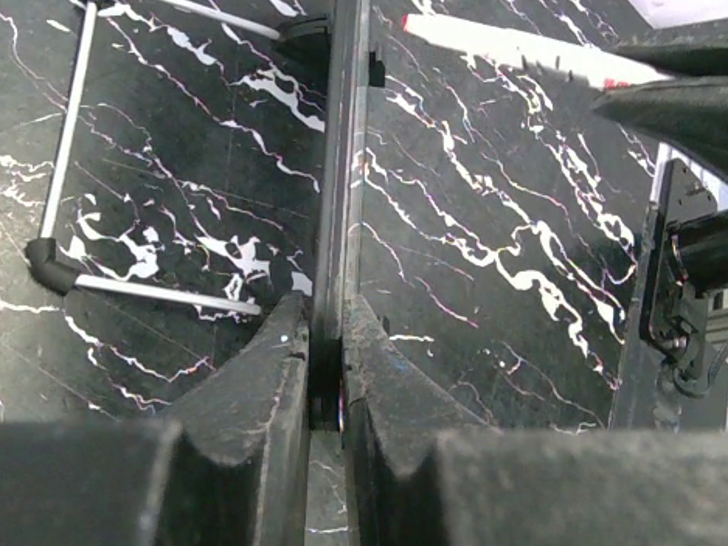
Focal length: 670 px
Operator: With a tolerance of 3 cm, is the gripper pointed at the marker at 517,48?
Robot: No
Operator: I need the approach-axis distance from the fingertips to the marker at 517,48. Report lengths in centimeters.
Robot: 8.4 cm
